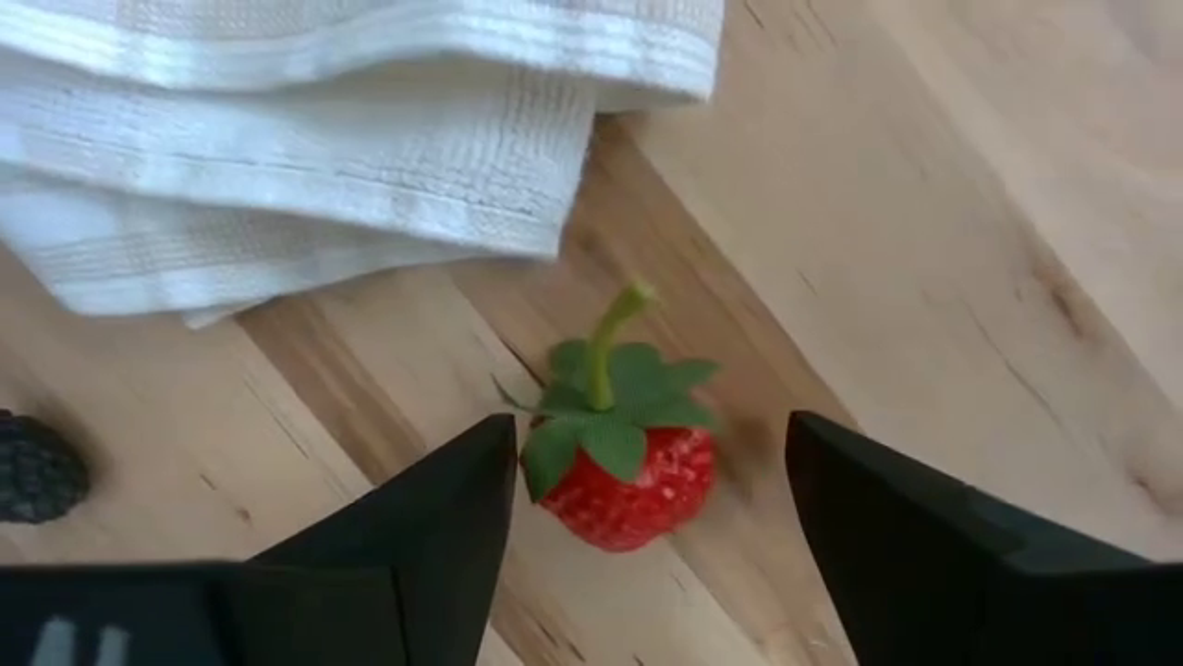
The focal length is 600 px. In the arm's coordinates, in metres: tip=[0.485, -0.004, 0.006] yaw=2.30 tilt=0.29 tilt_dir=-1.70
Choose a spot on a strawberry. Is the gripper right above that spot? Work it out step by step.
Strawberry: at (621, 470)
Going straight down, the gripper lands at: (661, 434)
Error right in the picture ≈ -0.004 m
Error up in the picture ≈ 0.000 m
Picture right, in the arm's axes = (cos(yaw), sin(yaw)) = (cos(2.30), sin(2.30)) = (-0.666, 0.746)
Picture up, in the arm's axes = (-sin(yaw), cos(yaw)) = (-0.746, -0.666)
Move = error right × picture right + error up × picture up = -0.004 × (-0.666, 0.746) + 0.000 × (-0.746, -0.666) = (0.003, -0.003) m
Target = tip + move = (0.485, -0.004) + (0.003, -0.003) = (0.488, -0.007) m
Length of the move = √(0.003² + (-0.003)²) = 0.004 m
Lined up (within 0.02 m)? 0.004 < 0.02, so yes
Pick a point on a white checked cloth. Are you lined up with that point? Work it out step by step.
White checked cloth: at (352, 128)
Going straight down, the gripper lands at: (661, 434)
Error right in the picture ≈ -0.043 m
Error up in the picture ≈ 0.051 m
Picture right, in the arm's axes = (cos(yaw), sin(yaw)) = (cos(2.30), sin(2.30)) = (-0.666, 0.746)
Picture up, in the arm's axes = (-sin(yaw), cos(yaw)) = (-0.746, -0.666)
Move = error right × picture right + error up × picture up = -0.043 × (-0.666, 0.746) + 0.051 × (-0.746, -0.666) = (-0.009, -0.066) m
Target = tip + move = (0.485, -0.004) + (-0.009, -0.066) = (0.476, -0.070) m
Length of the move = √((-0.009)² + (-0.066)²) = 0.067 m
Lined up (within 0.02 m)? 0.067 ≥ 0.02, so no
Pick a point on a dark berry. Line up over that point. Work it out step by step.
Dark berry: at (37, 468)
Going straight down, the gripper lands at: (661, 434)
Error right in the picture ≈ -0.133 m
Error up in the picture ≈ -0.012 m
Picture right, in the arm's axes = (cos(yaw), sin(yaw)) = (cos(2.30), sin(2.30)) = (-0.666, 0.746)
Picture up, in the arm's axes = (-sin(yaw), cos(yaw)) = (-0.746, -0.666)
Move = error right × picture right + error up × picture up = -0.133 × (-0.666, 0.746) + (-0.012) × (-0.746, -0.666) = (0.098, -0.091) m
Target = tip + move = (0.485, -0.004) + (0.098, -0.091) = (0.583, -0.095) m
Length of the move = √(0.098² + (-0.091)²) = 0.134 m
Lined up already (within 0.02 m)? 0.134 ≥ 0.02, so no
